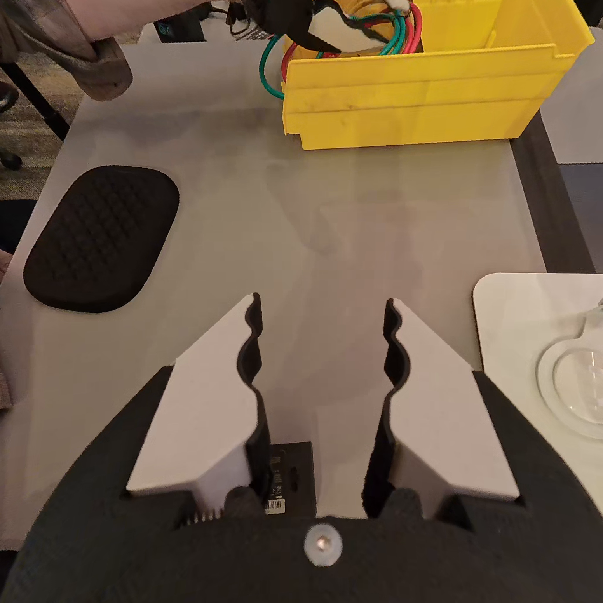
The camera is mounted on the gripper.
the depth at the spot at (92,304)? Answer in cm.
approximately 32.6 cm
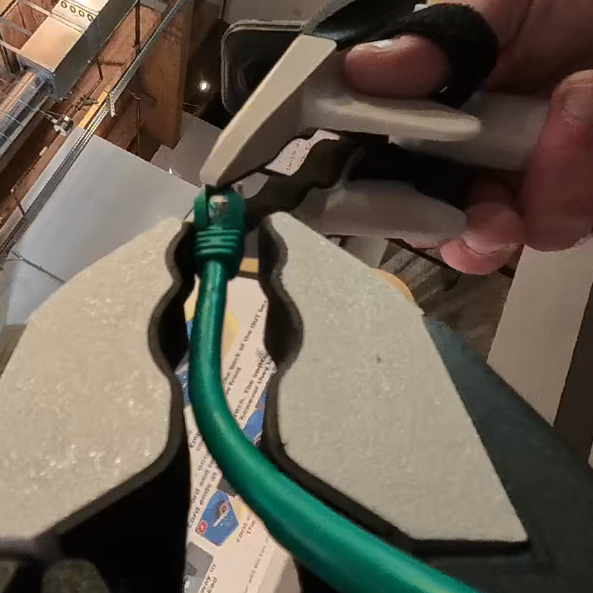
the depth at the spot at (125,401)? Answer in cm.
approximately 7.7 cm
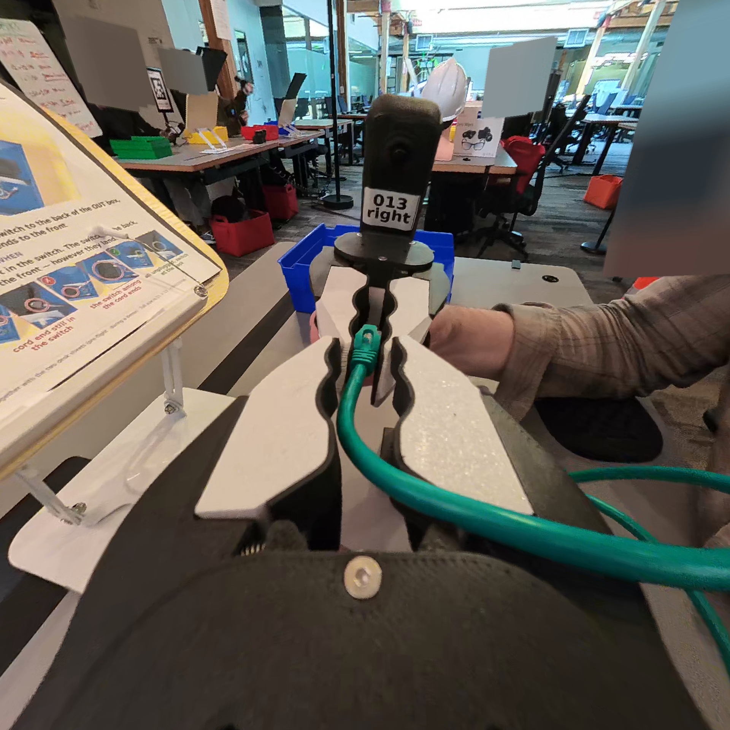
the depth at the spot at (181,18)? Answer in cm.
approximately 480.5 cm
